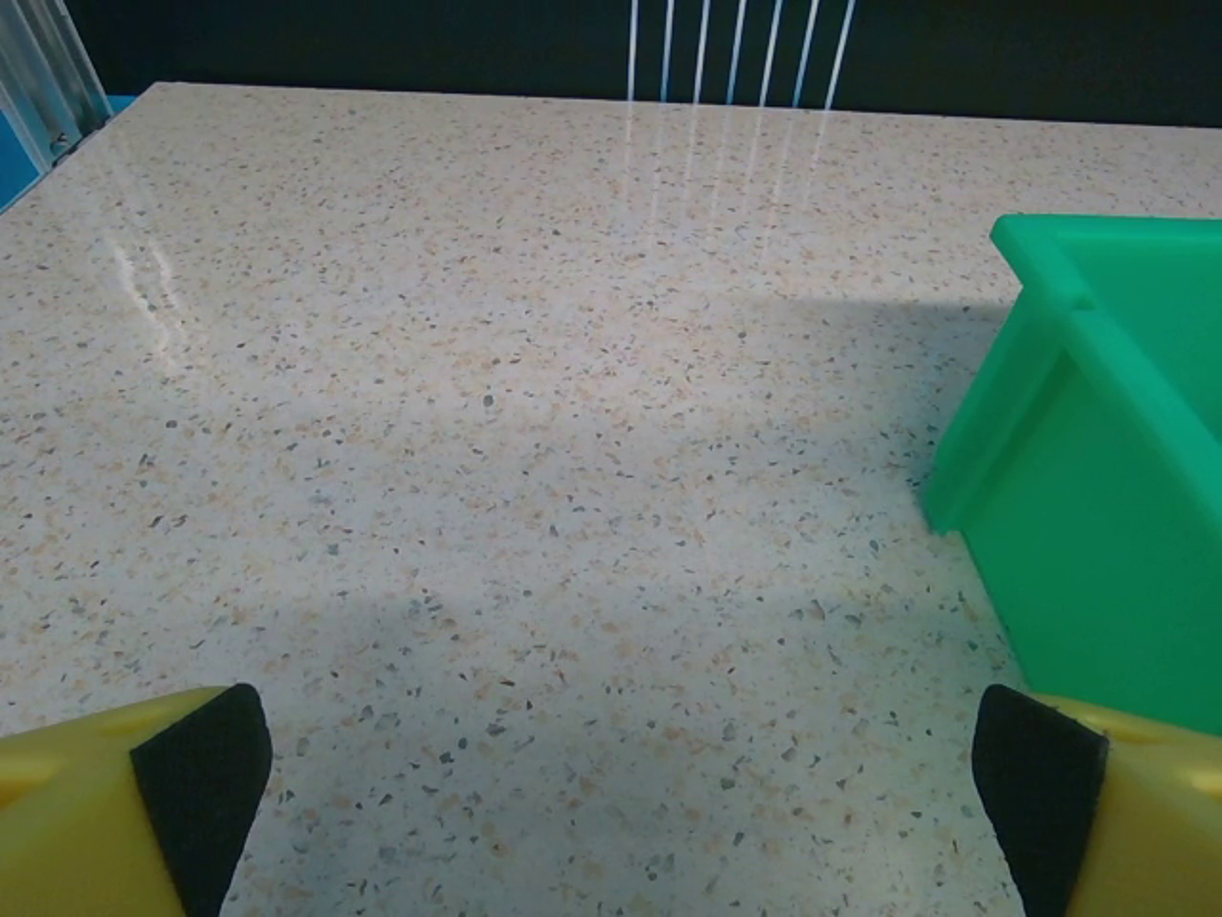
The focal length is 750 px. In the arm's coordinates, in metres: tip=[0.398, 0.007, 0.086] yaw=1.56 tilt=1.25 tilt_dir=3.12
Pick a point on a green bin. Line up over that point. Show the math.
Green bin: pixel (1075, 476)
Spot straight below the gripper: (602, 895)
Offset right in the picture ≈ 0.102 m
Offset up in the picture ≈ 0.073 m
Picture right, in the arm's axes = (cos(yaw), sin(yaw)) = (cos(1.56), sin(1.56)) = (0.011, 1.000)
Picture up, in the arm's axes = (-sin(yaw), cos(yaw)) = (-1.000, 0.011)
Move = offset right × picture right + offset up × picture up = 0.102 × (0.011, 1.000) + 0.073 × (-1.000, 0.011) = (-0.072, 0.103) m
New position = tip + move = (0.398, 0.007) + (-0.072, 0.103) = (0.326, 0.110) m
Length of the move = √((-0.072)² + 0.103²) = 0.126 m
Lined up already (within 0.02 m)? 0.126 ≥ 0.02, so no
